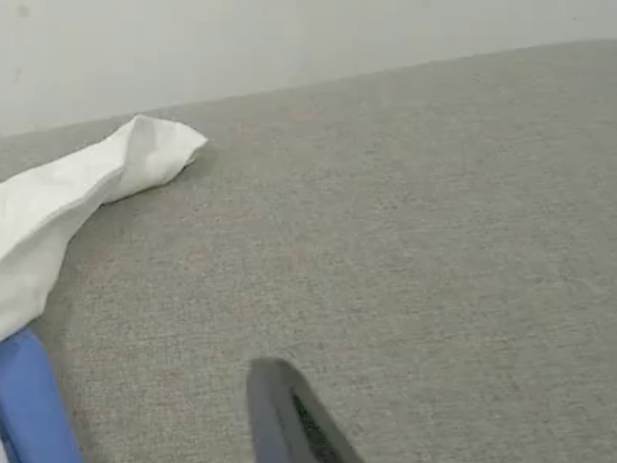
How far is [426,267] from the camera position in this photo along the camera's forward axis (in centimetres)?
33.3

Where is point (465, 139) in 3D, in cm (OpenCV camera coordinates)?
(7.6, -4.6, 43.0)

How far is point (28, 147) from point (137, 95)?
0.656 feet

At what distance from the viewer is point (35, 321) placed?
0.304 metres

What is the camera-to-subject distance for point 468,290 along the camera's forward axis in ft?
1.053

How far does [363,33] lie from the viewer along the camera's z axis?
66.4 centimetres

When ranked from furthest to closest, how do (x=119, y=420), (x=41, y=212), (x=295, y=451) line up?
(x=41, y=212)
(x=119, y=420)
(x=295, y=451)

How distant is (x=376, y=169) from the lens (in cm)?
40.5

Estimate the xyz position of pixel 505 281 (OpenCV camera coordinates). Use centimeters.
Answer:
(7.3, 2.0, 32.6)

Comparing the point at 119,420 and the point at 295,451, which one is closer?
the point at 295,451

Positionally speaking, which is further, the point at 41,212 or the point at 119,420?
the point at 41,212

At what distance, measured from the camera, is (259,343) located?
0.293 metres

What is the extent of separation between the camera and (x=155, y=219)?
0.370 m

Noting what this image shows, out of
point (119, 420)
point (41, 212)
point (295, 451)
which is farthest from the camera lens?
point (41, 212)

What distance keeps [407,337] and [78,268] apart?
14.3 cm

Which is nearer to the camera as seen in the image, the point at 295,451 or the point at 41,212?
the point at 295,451

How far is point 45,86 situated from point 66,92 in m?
0.018

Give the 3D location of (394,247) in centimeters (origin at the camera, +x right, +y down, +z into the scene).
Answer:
(3.4, 0.7, 34.5)

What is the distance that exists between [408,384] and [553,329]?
60mm

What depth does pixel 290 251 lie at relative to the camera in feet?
1.129

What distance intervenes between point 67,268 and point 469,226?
175 mm

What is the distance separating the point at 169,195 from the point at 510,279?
0.163m

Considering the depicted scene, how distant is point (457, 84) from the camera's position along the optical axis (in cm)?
50.3
